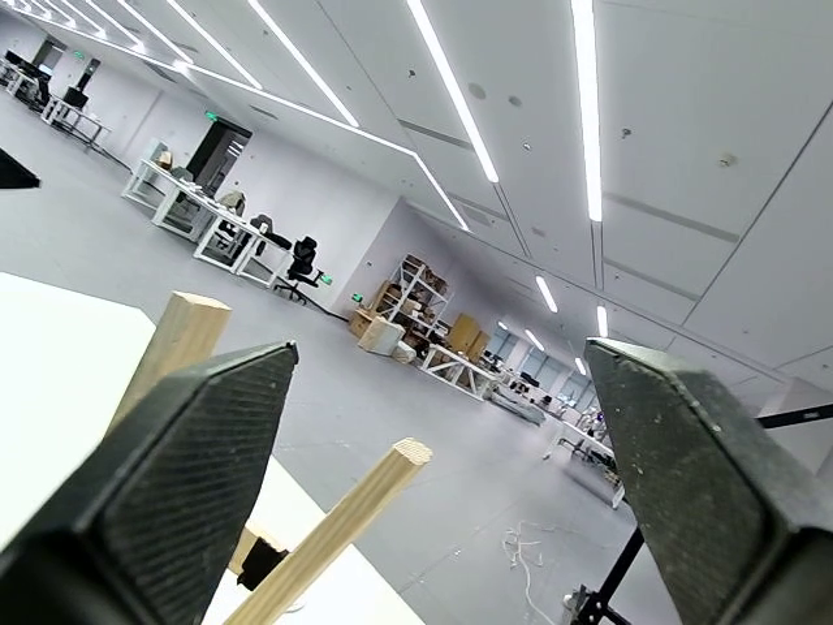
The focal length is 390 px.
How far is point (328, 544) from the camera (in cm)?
20.7
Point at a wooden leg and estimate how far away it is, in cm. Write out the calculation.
Position in the image: (354, 513)
Edges: (318, 527), (341, 550)
Size in the image = √((341 - 318)² + (550 - 527)²) = 33 px
True size ≈ 1.7 cm
Depth = focal length · true size / size in the image = 390 · 1.7 / 33 = 20.1 cm
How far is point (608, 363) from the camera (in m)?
0.090
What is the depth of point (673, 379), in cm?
6.6
